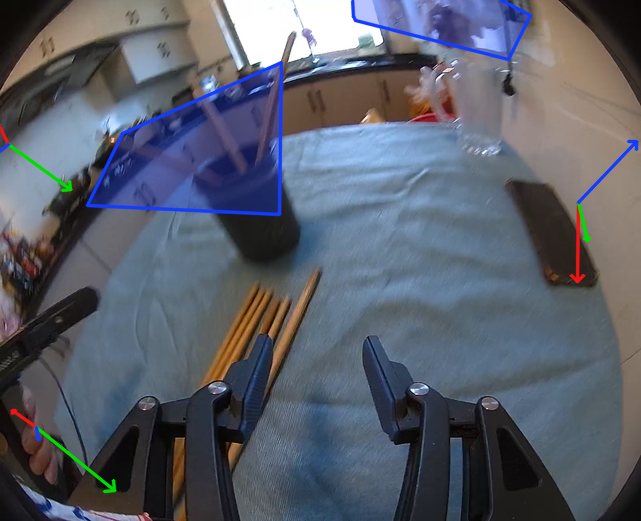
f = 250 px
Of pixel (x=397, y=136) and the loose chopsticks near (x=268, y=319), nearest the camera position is the loose chopsticks near (x=268, y=319).
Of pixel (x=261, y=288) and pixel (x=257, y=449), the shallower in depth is pixel (x=257, y=449).
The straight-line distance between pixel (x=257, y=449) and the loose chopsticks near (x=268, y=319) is 11 centimetres.
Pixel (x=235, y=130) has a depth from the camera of 135 centimetres.
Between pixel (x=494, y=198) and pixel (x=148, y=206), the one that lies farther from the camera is pixel (x=148, y=206).
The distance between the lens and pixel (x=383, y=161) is 32 centimetres.
